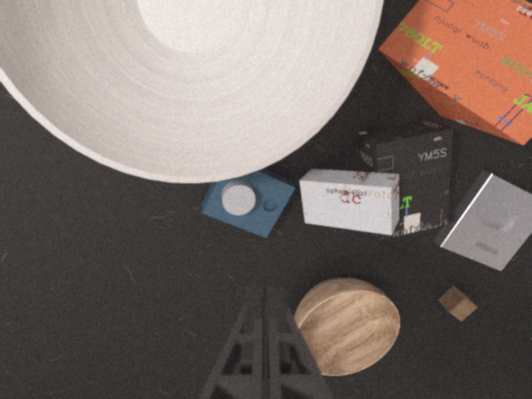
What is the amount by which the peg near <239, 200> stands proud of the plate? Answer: 1.2 cm.
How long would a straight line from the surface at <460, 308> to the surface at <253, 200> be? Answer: 27.5 cm.
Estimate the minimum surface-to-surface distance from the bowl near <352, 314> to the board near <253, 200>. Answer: 7.0 cm.
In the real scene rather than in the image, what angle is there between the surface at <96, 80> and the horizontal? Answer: 54 deg.
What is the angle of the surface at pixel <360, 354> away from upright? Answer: 13 deg.
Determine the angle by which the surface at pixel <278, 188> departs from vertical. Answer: 90 deg.
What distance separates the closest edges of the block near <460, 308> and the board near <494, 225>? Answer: 4.0 cm.
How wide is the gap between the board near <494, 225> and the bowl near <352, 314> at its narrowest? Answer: 8.0 cm.
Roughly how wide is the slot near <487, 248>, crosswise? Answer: 0.6 cm.
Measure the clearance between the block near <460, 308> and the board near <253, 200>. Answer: 23.3 cm.
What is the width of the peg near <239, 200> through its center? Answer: 2.7 cm.
